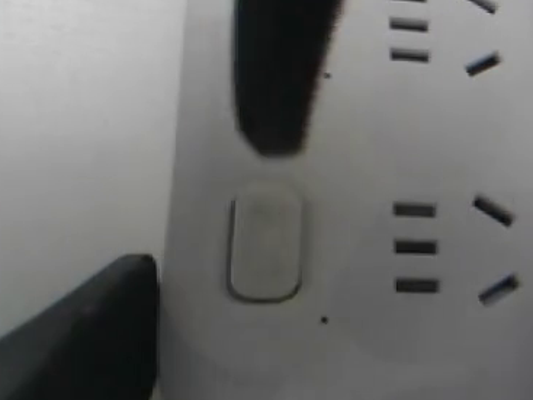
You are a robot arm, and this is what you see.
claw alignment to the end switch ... Left by 0.7 inches; up by 0.6 inches.
